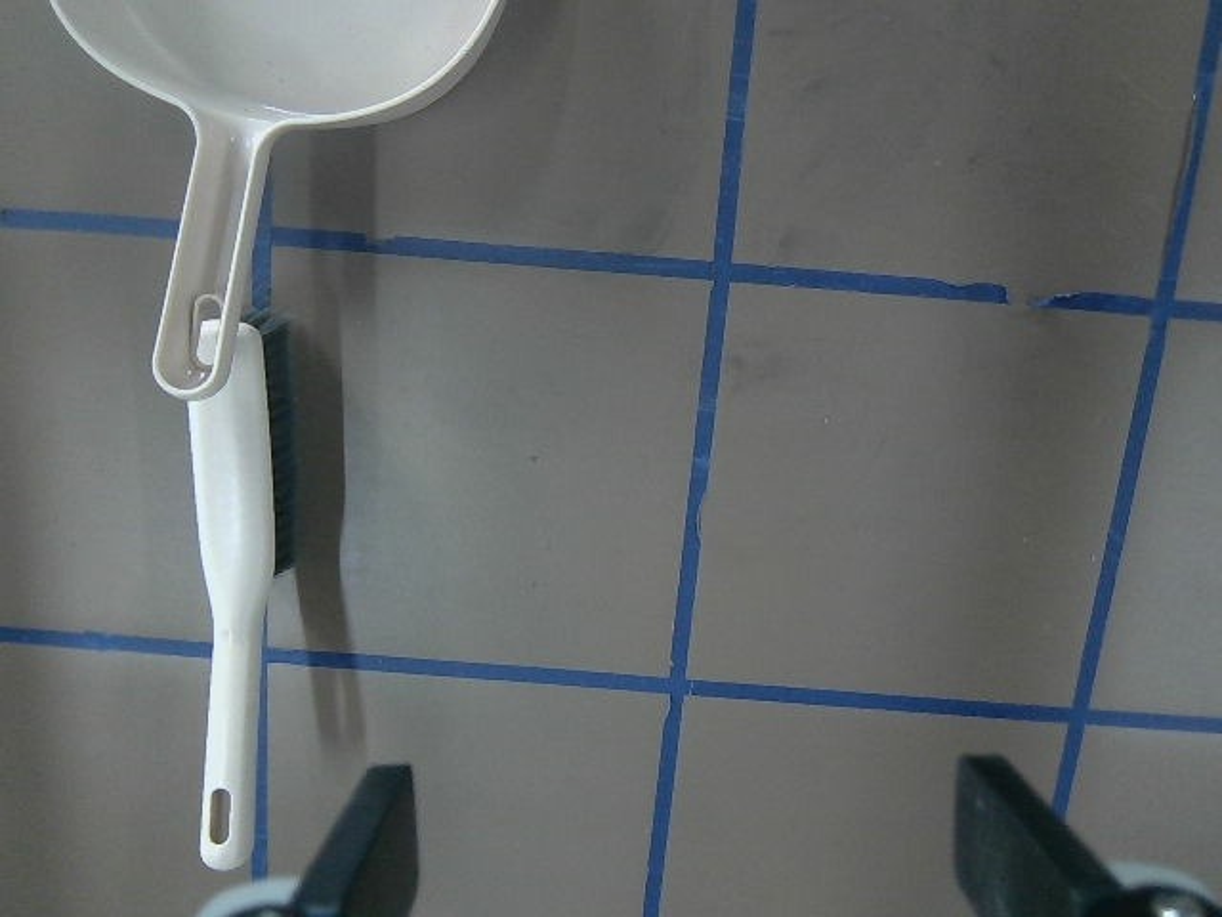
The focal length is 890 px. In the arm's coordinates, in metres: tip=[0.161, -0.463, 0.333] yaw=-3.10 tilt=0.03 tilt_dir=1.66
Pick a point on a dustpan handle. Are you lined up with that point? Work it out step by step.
Dustpan handle: at (210, 272)
Going straight down, the gripper lands at: (640, 480)
Offset right in the picture ≈ -0.194 m
Offset up in the picture ≈ 0.114 m
Picture right, in the arm's axes = (cos(yaw), sin(yaw)) = (cos(-3.10), sin(-3.10)) = (-0.999, -0.042)
Picture up, in the arm's axes = (-sin(yaw), cos(yaw)) = (0.042, -0.999)
Move = offset right × picture right + offset up × picture up = -0.194 × (-0.999, -0.042) + 0.114 × (0.042, -0.999) = (0.199, -0.106) m
Target = tip + move = (0.161, -0.463) + (0.199, -0.106) = (0.360, -0.569) m
Distance to move = √(0.199² + (-0.106)²) = 0.225 m
Lined up (within 0.02 m)? 0.225 ≥ 0.02, so no
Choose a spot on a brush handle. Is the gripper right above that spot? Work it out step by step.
Brush handle: at (231, 444)
Going straight down, the gripper lands at: (640, 480)
Offset right in the picture ≈ -0.203 m
Offset up in the picture ≈ 0.032 m
Picture right, in the arm's axes = (cos(yaw), sin(yaw)) = (cos(-3.10), sin(-3.10)) = (-0.999, -0.042)
Picture up, in the arm's axes = (-sin(yaw), cos(yaw)) = (0.042, -0.999)
Move = offset right × picture right + offset up × picture up = -0.203 × (-0.999, -0.042) + 0.032 × (0.042, -0.999) = (0.204, -0.023) m
Target = tip + move = (0.161, -0.463) + (0.204, -0.023) = (0.365, -0.486) m
Distance to move = √(0.204² + (-0.023)²) = 0.205 m
Lined up (within 0.02 m)? 0.205 ≥ 0.02, so no
